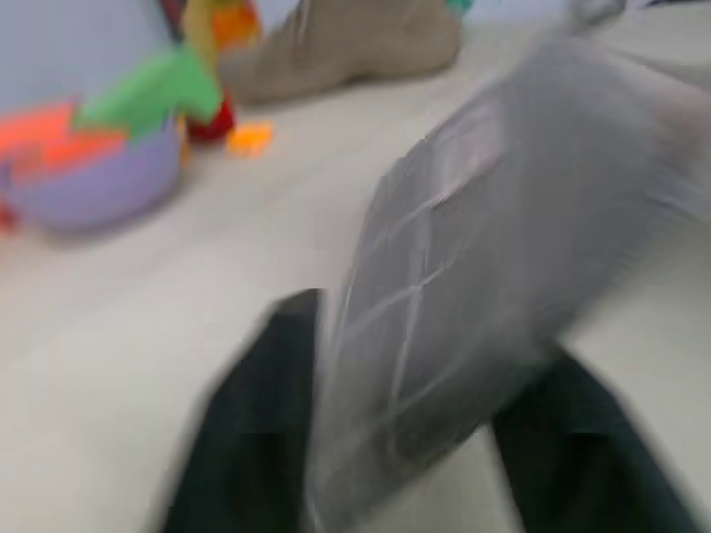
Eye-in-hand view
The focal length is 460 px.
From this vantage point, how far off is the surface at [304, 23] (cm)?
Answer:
Approximately 44.3 cm.
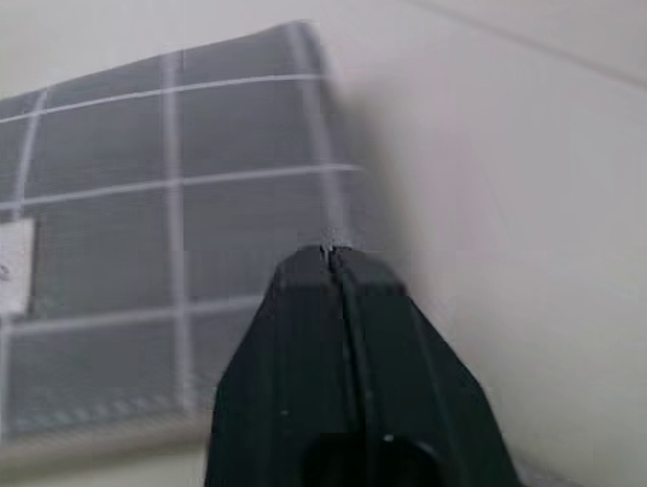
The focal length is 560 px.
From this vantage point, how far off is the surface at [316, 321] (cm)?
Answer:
Approximately 7.0 cm.
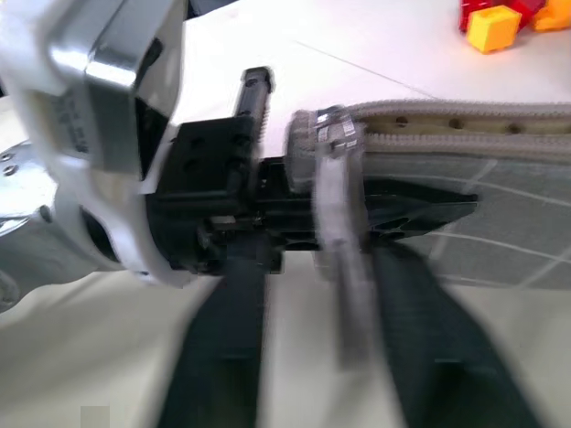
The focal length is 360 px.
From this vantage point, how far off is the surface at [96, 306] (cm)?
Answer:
Approximately 22.5 cm.
